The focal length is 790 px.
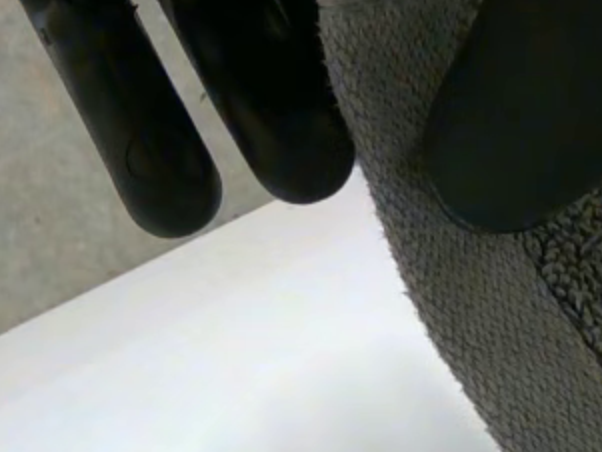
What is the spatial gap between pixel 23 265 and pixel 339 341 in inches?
13.76

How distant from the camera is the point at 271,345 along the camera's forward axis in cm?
40.6

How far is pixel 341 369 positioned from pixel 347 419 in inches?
1.58

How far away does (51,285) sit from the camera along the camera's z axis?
25.30 inches

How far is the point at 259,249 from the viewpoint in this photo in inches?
21.78

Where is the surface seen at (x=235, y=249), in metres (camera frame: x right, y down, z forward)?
(-0.046, 0.016, 0.576)

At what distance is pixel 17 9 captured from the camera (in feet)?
1.934

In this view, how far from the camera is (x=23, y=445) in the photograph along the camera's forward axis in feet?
1.404

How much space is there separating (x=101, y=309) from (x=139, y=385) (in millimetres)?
167

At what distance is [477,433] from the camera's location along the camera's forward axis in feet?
0.885

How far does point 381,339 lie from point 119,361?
0.611ft

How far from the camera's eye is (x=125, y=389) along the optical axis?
0.436 meters

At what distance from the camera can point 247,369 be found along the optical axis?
394 mm

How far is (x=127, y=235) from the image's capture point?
2.106ft

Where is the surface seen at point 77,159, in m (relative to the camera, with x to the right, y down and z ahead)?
(-0.169, -0.052, 0.623)

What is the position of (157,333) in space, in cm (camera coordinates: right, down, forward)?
(-8.6, 6.5, 49.0)
